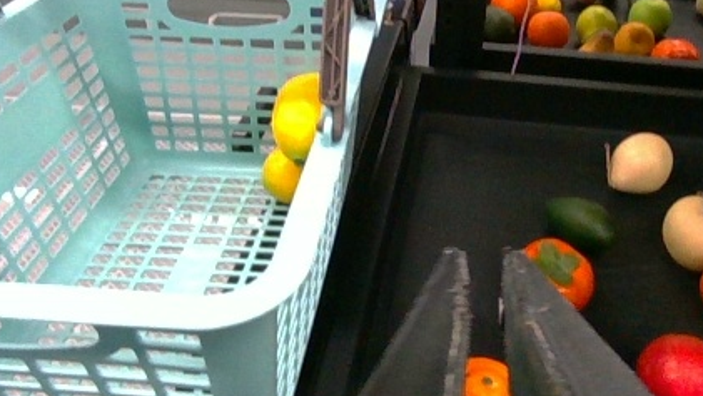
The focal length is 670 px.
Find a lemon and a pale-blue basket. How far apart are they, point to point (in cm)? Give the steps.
Lemon: pixel (296, 116), depth ≈ 50.7 cm
Pale-blue basket: pixel (80, 141), depth ≈ 53.7 cm
Gap in the image plane ≈ 18.2 cm
Depth gap = 53.7 − 50.7 = 3.0 cm
Distance = √(gap in the image plane² + depth gap²) = √(18.2² + 3.0²) = 18.4 cm
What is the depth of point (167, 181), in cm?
60.5
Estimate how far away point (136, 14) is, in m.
0.56
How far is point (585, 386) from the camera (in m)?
0.07
